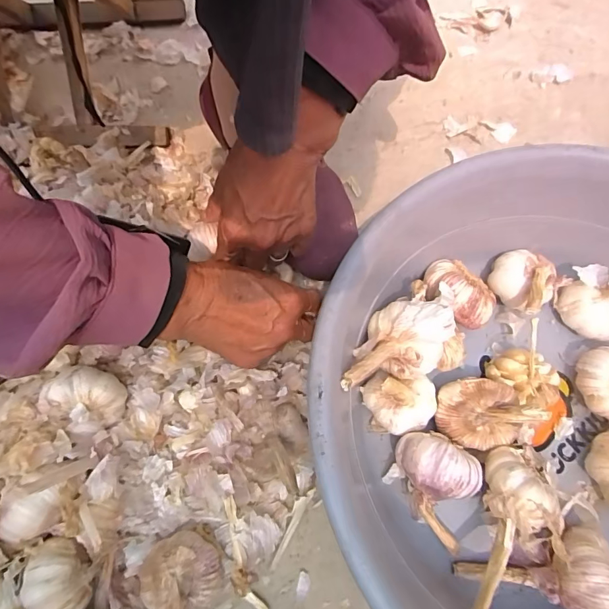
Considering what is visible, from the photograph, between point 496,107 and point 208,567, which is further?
point 496,107

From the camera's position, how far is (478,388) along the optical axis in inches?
13.15

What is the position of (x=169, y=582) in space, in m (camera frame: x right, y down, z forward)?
(-0.091, 0.188, 0.281)

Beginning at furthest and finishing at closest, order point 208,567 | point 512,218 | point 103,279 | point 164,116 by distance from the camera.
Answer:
point 164,116
point 512,218
point 208,567
point 103,279

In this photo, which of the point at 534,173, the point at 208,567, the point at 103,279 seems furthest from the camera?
the point at 534,173

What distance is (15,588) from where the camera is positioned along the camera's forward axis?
0.272 meters

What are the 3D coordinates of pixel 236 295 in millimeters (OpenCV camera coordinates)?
(-50, -7, 310)

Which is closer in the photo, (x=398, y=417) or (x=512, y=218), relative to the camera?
(x=398, y=417)

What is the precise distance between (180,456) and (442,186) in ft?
0.976

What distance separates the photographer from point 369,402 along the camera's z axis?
346 mm

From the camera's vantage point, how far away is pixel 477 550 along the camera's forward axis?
324 mm

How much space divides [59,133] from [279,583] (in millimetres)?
508

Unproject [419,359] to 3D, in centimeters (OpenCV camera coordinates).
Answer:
(8.4, 4.0, 30.6)

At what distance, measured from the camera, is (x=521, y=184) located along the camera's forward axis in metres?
0.338

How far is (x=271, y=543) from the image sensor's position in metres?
0.322

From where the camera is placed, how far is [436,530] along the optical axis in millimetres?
319

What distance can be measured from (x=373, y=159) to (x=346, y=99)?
202 millimetres

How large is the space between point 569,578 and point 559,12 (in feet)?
2.172

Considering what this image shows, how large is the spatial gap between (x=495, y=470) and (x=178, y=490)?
246mm

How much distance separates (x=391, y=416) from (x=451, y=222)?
168 mm

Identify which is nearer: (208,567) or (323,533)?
(208,567)

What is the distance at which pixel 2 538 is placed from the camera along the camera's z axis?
0.915ft

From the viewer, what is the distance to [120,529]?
317 mm
